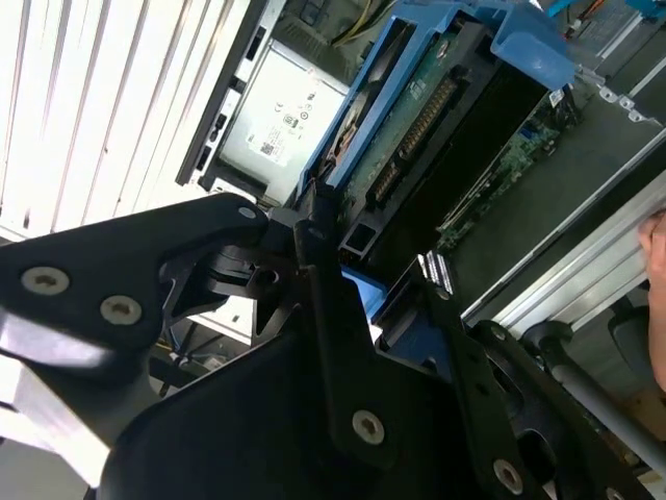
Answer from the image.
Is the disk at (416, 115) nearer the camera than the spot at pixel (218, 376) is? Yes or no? no
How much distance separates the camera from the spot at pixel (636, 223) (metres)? about 0.57 metres
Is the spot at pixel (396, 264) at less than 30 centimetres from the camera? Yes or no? yes
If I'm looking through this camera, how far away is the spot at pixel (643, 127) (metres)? about 0.36 metres
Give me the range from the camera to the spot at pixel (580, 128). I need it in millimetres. about 455 millimetres
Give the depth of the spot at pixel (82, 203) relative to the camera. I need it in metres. about 0.61 metres
